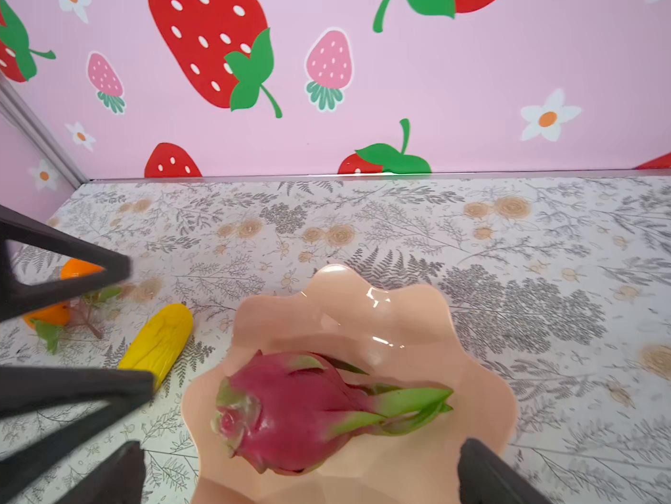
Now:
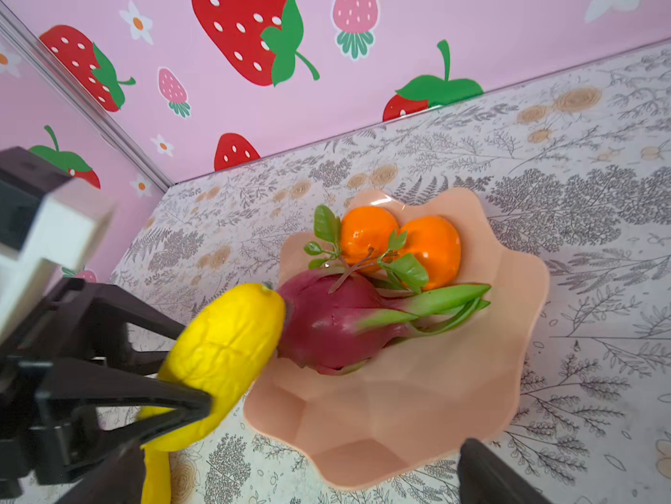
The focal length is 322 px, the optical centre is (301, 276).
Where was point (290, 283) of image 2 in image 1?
[255, 370]
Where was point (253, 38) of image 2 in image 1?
[216, 57]
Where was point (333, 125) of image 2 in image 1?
[288, 165]
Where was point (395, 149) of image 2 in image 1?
[352, 209]
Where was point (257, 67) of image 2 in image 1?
[215, 86]
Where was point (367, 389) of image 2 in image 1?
[323, 487]
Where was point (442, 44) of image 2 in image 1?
[404, 121]
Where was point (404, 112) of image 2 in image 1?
[360, 171]
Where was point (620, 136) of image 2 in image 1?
[546, 251]
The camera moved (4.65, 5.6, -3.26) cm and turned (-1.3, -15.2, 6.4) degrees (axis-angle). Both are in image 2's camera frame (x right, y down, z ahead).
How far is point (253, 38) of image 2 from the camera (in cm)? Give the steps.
Same point in image 1: (216, 57)
Lens distortion: small, but non-square pixels can throw off triangulation
Estimated depth: about 52.4 cm
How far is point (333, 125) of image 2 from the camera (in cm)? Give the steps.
Same point in image 1: (288, 165)
Lens distortion: small, but non-square pixels can throw off triangulation
Estimated depth: about 58.7 cm
